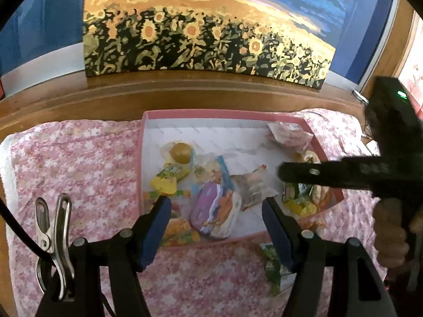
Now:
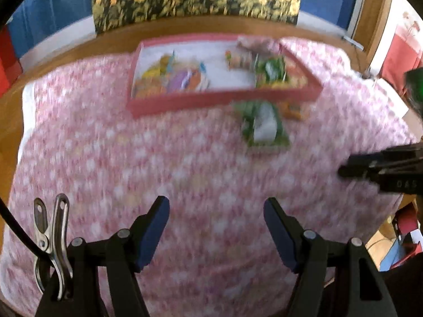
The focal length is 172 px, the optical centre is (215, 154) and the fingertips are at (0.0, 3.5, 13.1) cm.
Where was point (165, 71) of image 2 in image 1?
[184, 182]
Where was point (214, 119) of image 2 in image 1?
[241, 257]
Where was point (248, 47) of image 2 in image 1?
[280, 144]
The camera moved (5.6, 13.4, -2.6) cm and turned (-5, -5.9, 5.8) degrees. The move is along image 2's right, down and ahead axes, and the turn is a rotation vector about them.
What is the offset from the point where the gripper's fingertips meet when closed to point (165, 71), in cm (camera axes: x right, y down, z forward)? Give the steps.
Same point in image 1: (184, 182)
Lens distortion: too large to triangulate
Depth ≈ 21.5 cm
Right of the camera ≈ -6.9 cm
Down from the camera ≈ -11.6 cm
Offset = (right, down, depth) − fingertips = (-6.9, -11.6, 21.5) − (0.0, 3.5, 13.1) = (-6.9, -15.1, 8.4) cm
Is that point where the fingertips would close? no
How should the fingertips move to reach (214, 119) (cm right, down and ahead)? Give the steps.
Same point in image 1: (241, 257)
Lens distortion: too large to triangulate
Depth ≈ 19.3 cm
Right of the camera = (x − centre x) × depth ÷ focal length = (214 − 215) × 19.3 ÷ 172 = -0.1 cm
Down from the camera = (y − centre y) × depth ÷ focal length = (119 − 154) × 19.3 ÷ 172 = -3.9 cm
Offset = (right, down, depth) − fingertips = (-0.1, -3.9, 19.3) − (0.0, 3.5, 13.1) = (-0.1, -7.4, 6.2) cm
Is that point where the fingertips would close? no
